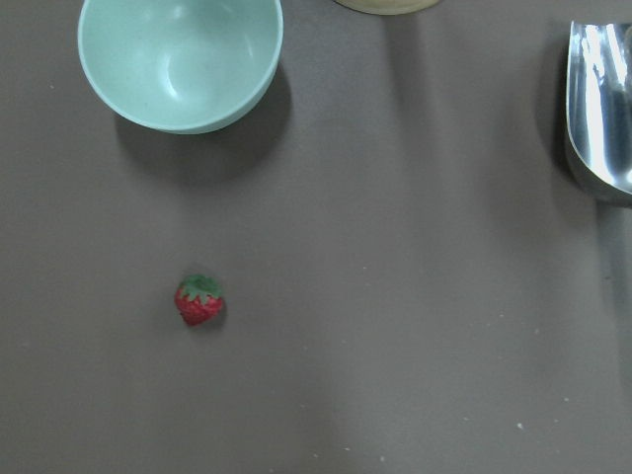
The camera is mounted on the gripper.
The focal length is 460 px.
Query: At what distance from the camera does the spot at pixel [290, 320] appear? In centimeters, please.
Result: 32.6 centimeters
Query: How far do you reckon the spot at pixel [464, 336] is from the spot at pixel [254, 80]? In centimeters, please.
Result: 23.5 centimeters
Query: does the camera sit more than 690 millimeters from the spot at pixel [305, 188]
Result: No
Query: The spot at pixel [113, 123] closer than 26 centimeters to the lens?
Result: No
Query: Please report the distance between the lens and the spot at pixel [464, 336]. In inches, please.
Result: 12.6 inches
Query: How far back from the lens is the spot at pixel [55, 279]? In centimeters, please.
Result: 33.8 centimeters
